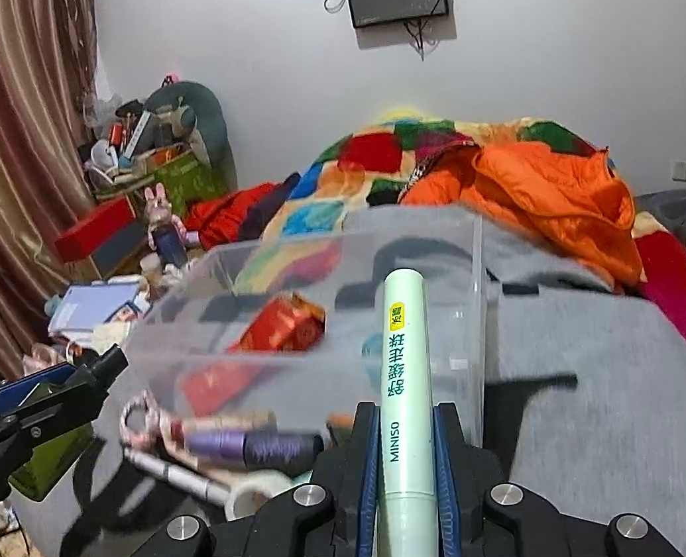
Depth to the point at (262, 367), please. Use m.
0.224 m.
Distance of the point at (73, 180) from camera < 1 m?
No.
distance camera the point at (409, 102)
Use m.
1.675 m.
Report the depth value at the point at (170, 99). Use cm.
181.6 cm.
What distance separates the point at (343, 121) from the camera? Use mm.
1805 mm.
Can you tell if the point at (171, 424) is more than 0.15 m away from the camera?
Yes.
